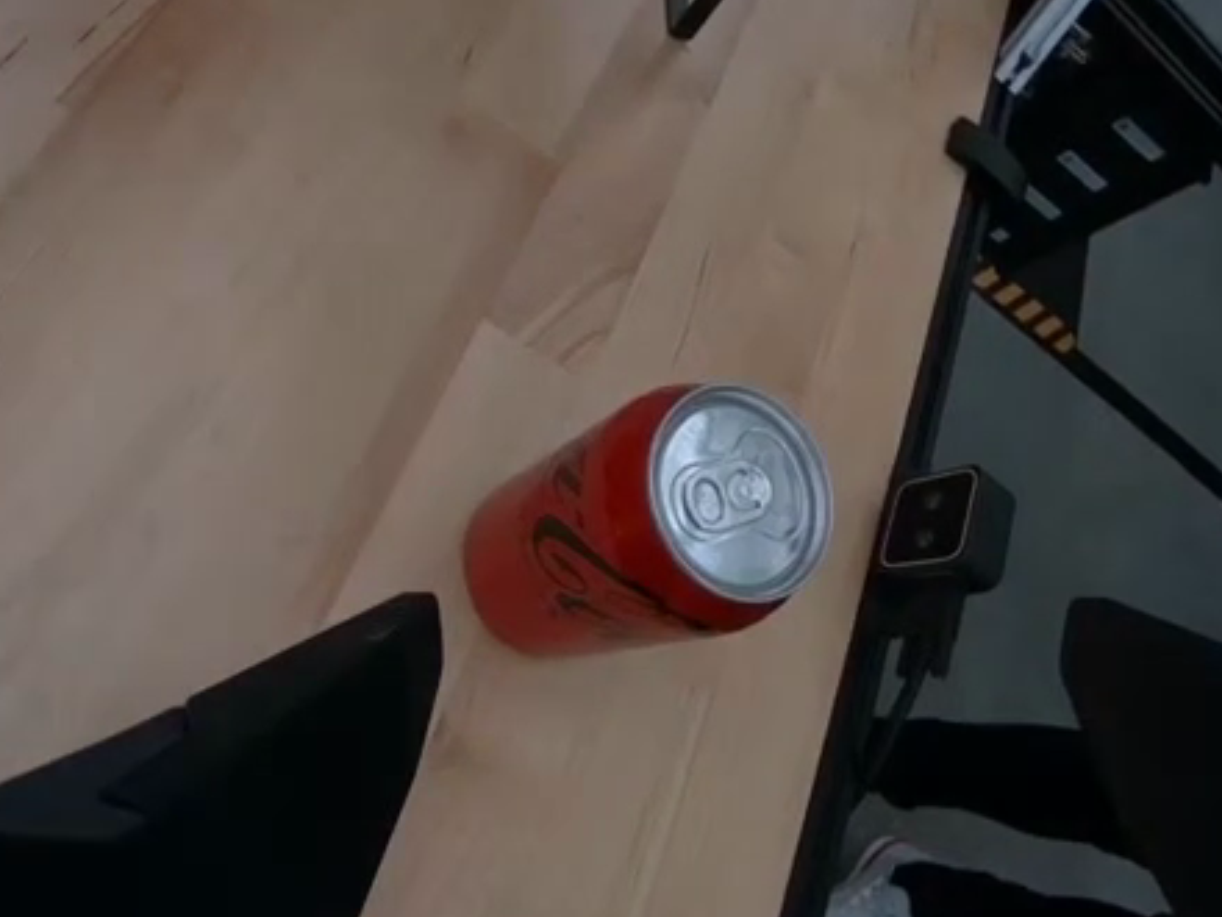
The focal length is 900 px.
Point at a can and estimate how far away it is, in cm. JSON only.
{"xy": [645, 543], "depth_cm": 20.6}
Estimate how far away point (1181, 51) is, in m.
0.629
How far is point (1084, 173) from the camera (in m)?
0.688
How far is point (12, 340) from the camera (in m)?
0.253
